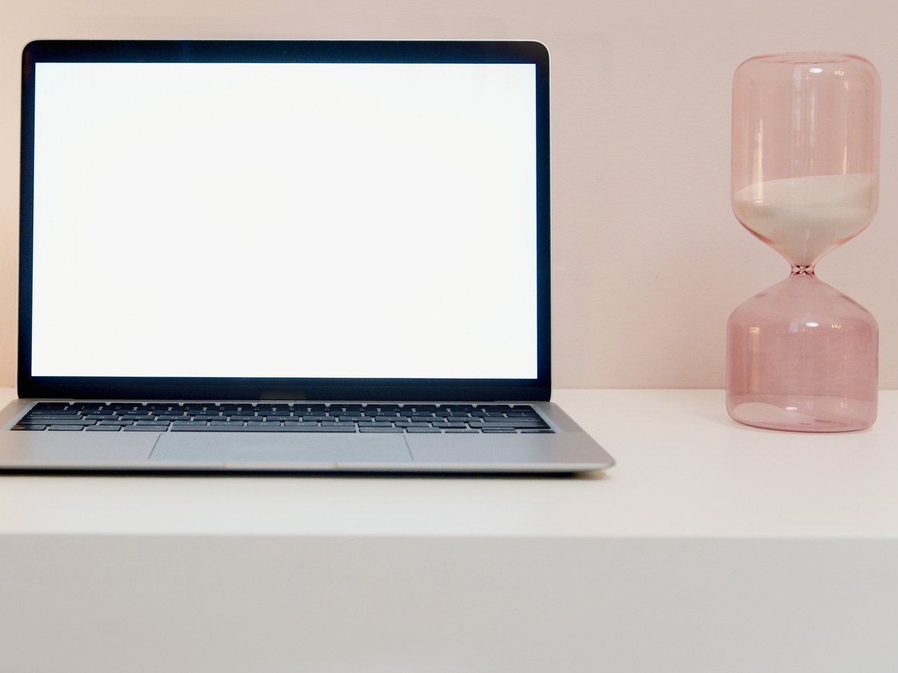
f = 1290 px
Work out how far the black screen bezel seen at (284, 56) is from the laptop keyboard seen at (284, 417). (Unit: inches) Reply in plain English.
The real-world distance between the black screen bezel seen at (284, 56) and the laptop keyboard seen at (284, 417) is approximately 8 inches.
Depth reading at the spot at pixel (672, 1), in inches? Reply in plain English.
The spot at pixel (672, 1) is at a depth of 33 inches.
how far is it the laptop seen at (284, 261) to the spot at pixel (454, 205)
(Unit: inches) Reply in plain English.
The real-world distance between the laptop seen at (284, 261) and the spot at pixel (454, 205) is approximately 4 inches.
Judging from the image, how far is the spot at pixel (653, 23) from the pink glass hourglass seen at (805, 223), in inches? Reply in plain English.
The Euclidean distance from the spot at pixel (653, 23) to the pink glass hourglass seen at (805, 223) measures 7 inches.
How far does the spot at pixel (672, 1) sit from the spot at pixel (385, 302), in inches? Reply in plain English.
Going straight from the spot at pixel (385, 302) to the spot at pixel (672, 1) covers 11 inches.
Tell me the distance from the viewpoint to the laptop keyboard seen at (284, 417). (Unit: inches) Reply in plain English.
From the viewpoint of this photo, the laptop keyboard seen at (284, 417) is 27 inches away.
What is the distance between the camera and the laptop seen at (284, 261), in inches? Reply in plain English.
Looking through the camera, the laptop seen at (284, 261) is about 29 inches away.
